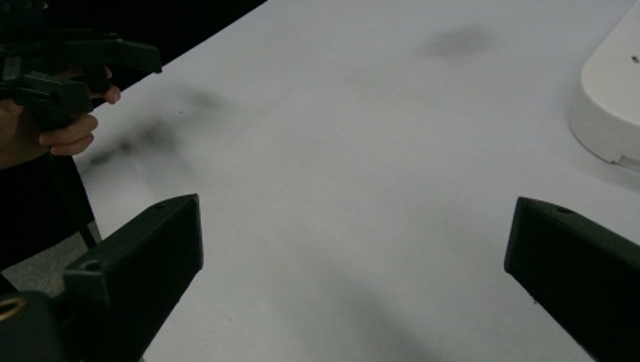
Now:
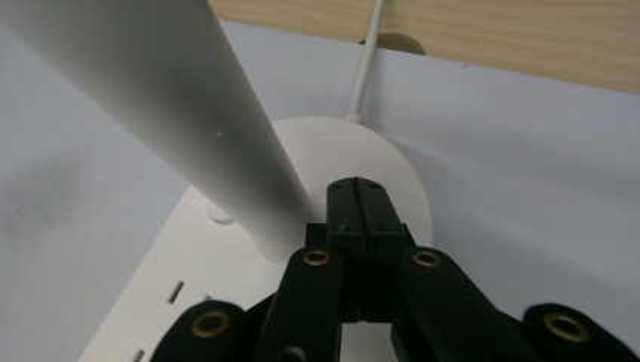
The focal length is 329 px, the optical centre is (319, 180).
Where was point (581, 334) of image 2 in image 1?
on the gripper
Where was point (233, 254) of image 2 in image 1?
out of view
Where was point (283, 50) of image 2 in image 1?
out of view
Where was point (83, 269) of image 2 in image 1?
[514, 65]
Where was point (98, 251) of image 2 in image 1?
[522, 58]
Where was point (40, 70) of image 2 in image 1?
out of view
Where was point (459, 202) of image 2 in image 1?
out of view
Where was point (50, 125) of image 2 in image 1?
[445, 18]
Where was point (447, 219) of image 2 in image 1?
out of view
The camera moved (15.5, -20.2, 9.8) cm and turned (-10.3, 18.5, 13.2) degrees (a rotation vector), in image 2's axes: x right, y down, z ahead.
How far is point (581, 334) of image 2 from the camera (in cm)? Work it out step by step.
Same point in image 1: it moves with the camera, so can't triangulate
Depth by eye ≈ 5.1 cm
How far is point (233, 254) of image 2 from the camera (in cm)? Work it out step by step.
Same point in image 1: out of view, so can't triangulate
Depth by eye ≈ 11.8 cm
